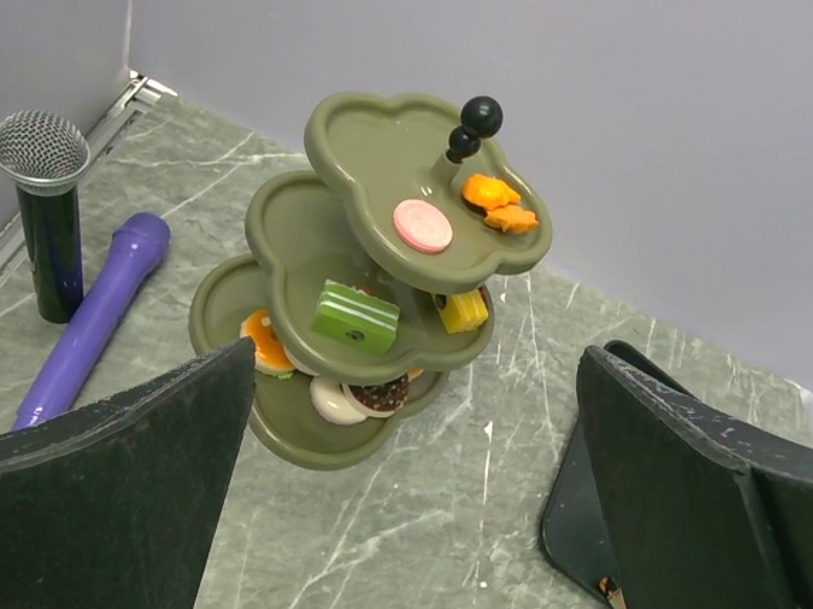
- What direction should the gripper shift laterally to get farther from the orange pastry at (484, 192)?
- left
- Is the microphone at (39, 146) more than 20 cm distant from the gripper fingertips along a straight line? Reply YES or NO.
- YES
